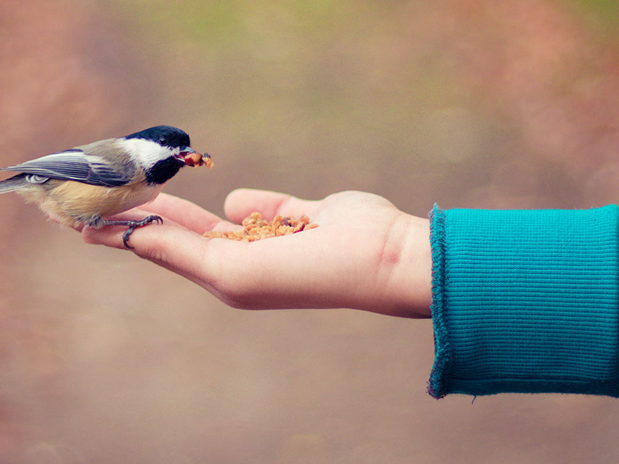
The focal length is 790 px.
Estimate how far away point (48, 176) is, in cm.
46.6
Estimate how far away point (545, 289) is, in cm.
35.1
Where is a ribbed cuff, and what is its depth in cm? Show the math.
Position in the image: (525, 301)
Edges: (432, 287), (616, 314)
Size in the image = sqrt((616 - 432)**2 + (314 - 287)**2) = 186 px
True size ~ 8.2 cm
Depth = focal length * true size / size in the image = 790 * 8.2 / 186 = 34.8 cm
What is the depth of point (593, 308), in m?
0.342
